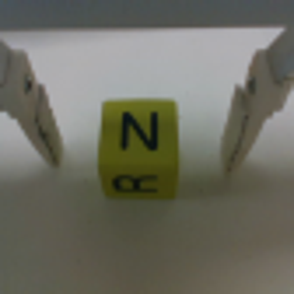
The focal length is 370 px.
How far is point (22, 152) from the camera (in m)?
0.19
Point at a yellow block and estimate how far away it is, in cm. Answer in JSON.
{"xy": [138, 145], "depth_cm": 15.4}
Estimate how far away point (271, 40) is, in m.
0.23
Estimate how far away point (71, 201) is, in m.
0.18
